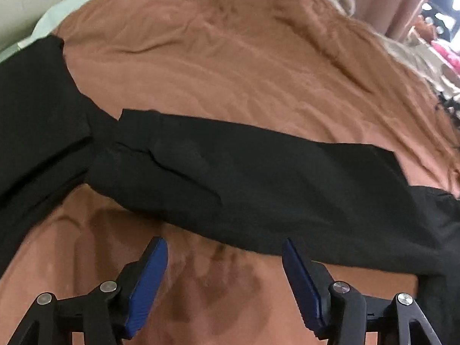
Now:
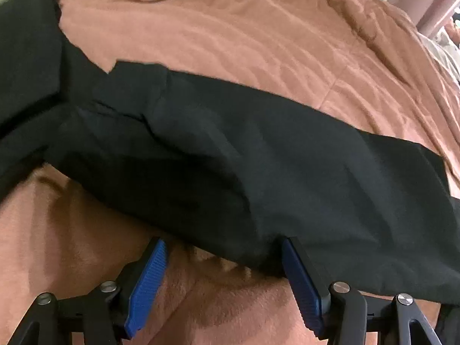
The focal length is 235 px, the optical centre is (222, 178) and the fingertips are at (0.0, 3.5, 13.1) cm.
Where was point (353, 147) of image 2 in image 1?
[309, 157]
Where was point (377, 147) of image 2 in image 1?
[332, 154]
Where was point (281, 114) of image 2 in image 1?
[245, 138]
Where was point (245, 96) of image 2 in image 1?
[219, 129]
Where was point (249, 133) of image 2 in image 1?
[225, 157]
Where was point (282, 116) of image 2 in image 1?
[246, 139]
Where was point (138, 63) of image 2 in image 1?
[138, 110]
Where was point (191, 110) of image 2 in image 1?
[181, 143]
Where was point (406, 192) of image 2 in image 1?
[365, 187]
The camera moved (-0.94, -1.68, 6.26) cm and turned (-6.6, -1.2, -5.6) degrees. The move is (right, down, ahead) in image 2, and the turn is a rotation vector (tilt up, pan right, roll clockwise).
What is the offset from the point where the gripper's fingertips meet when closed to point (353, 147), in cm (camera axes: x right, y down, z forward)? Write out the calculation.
In image 1: (309, 157)
Lens distortion: too large to triangulate
Depth ≈ 17.7 cm
Right of the camera ≈ 11.2 cm
Down from the camera ≈ -2.6 cm
From the fingertips = (right, down, depth) - fingertips = (11.2, -2.6, 17.7) - (0.0, 3.5, 13.1) = (11.2, -6.1, 4.6) cm
Would the fingertips close on that exact spot? no
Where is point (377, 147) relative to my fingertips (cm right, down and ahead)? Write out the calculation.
In image 1: (332, 154)
Lens distortion: too large to triangulate
Depth ≈ 19.4 cm
Right of the camera ≈ 15.3 cm
Down from the camera ≈ -3.1 cm
From the fingertips = (right, down, depth) - fingertips = (15.3, -3.1, 19.4) - (0.0, 3.5, 13.1) = (15.3, -6.6, 6.3) cm
Would the fingertips close on that exact spot? no
